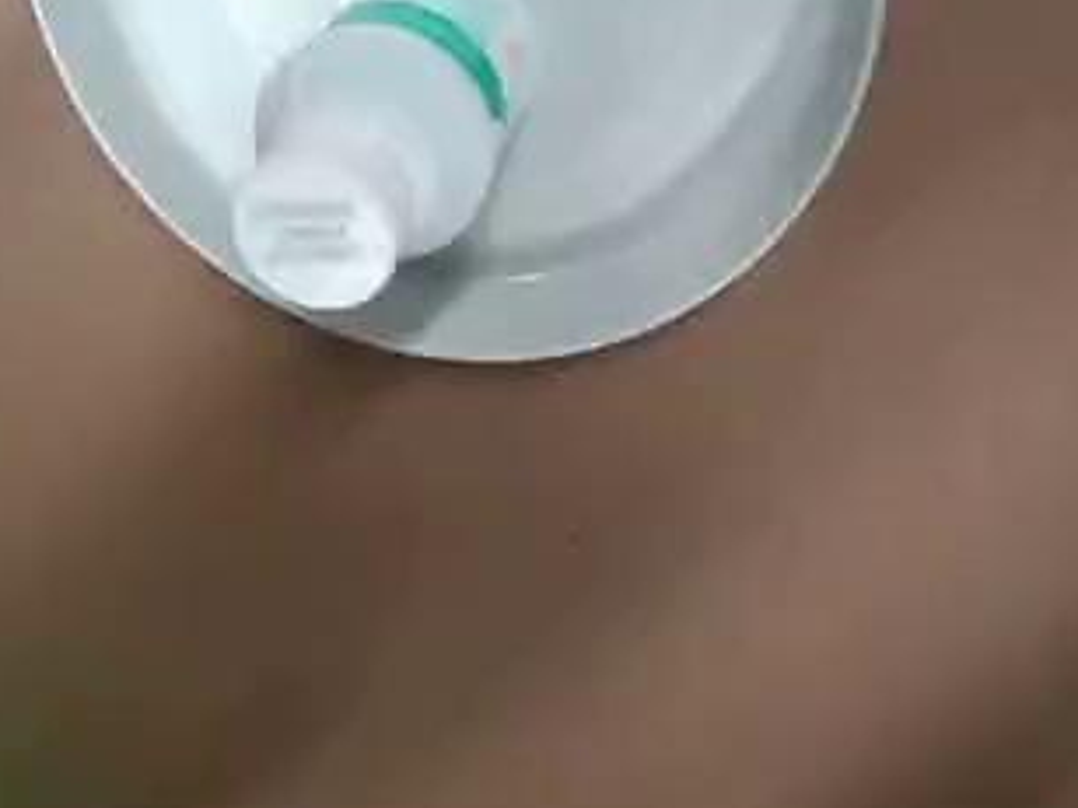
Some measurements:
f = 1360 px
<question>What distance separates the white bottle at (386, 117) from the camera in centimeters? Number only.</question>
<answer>23.5</answer>
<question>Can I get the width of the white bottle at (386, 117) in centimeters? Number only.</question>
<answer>4.3</answer>
